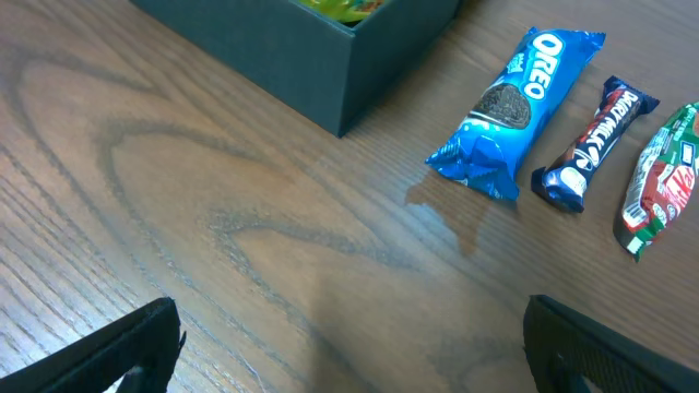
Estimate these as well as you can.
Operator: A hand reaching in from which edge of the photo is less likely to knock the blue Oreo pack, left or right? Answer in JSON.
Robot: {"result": "left"}
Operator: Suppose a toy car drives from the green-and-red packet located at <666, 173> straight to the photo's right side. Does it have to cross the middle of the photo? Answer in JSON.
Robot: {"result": "no"}
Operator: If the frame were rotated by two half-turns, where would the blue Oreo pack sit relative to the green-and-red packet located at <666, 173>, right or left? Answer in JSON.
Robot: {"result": "left"}
